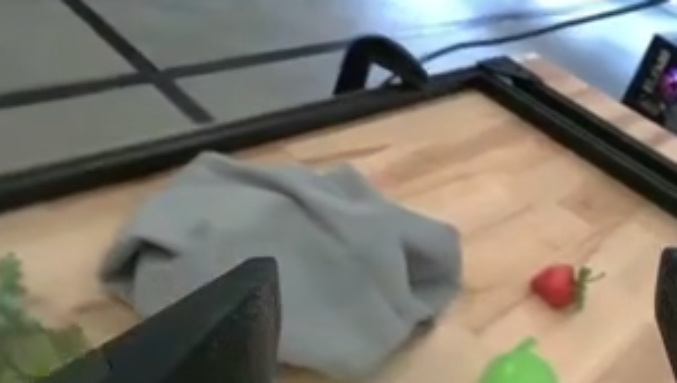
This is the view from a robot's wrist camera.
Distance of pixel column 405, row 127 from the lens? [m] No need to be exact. 0.72
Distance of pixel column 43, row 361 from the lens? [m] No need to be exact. 0.31
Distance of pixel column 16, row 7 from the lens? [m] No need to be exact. 2.56
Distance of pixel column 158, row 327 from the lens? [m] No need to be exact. 0.08
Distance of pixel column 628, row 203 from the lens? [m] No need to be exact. 0.71
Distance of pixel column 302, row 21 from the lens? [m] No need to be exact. 3.08
